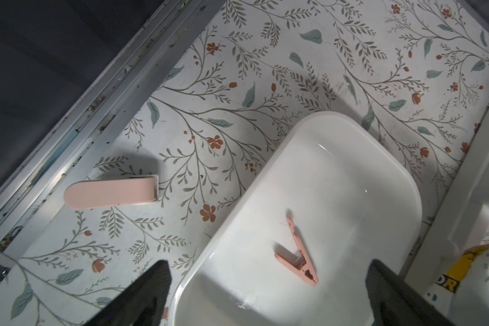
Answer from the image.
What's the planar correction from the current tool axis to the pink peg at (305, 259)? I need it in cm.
4.4 centimetres right; 11.3 centimetres down
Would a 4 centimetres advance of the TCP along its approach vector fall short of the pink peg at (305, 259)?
Yes
